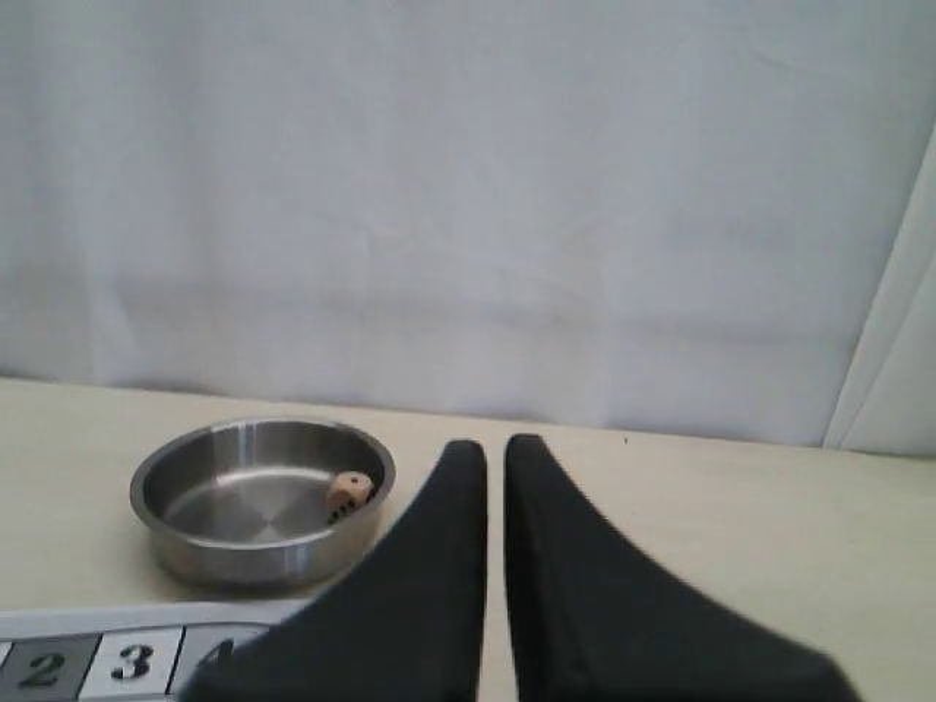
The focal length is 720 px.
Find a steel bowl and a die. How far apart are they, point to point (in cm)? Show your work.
Steel bowl: pixel (228, 497), depth ≈ 55.8 cm
Die: pixel (348, 490), depth ≈ 53.0 cm
Gap in the image plane ≈ 9.7 cm
Depth gap = 55.8 − 53.0 = 2.8 cm
Straight-line distance = √(gap in the image plane² + depth gap²) = √(9.7² + 2.8²) = 10.1 cm
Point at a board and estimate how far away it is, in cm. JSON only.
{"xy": [114, 654], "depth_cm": 41.0}
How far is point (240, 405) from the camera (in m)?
0.727
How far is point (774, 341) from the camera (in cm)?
69.7
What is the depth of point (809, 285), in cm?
67.6
